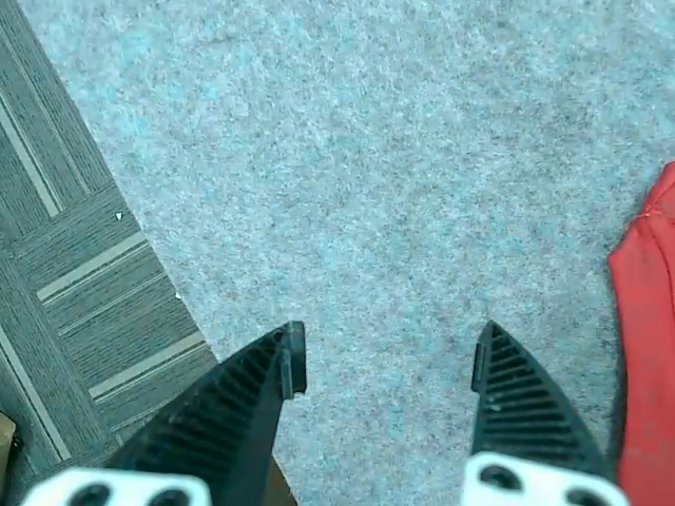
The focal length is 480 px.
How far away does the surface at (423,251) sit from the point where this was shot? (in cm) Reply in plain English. 19.3 centimeters from the camera.
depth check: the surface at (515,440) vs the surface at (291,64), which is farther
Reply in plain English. The surface at (291,64) is the farther one.
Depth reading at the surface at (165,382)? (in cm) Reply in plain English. Estimated at 96.0 centimeters.
